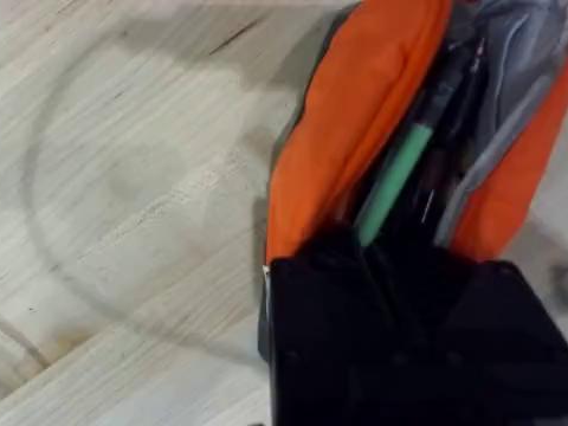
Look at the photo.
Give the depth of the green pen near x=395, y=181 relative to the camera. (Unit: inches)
The green pen near x=395, y=181 sits about 7.7 inches away.
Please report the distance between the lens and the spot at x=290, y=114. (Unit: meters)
Around 0.247 meters.
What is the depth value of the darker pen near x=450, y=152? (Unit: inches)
Depth: 7.9 inches.
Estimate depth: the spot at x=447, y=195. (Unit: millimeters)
It's about 199 millimeters away.
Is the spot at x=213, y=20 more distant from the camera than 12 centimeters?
Yes.
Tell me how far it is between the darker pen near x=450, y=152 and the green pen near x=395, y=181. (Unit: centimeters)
It comes to 2.9 centimeters.
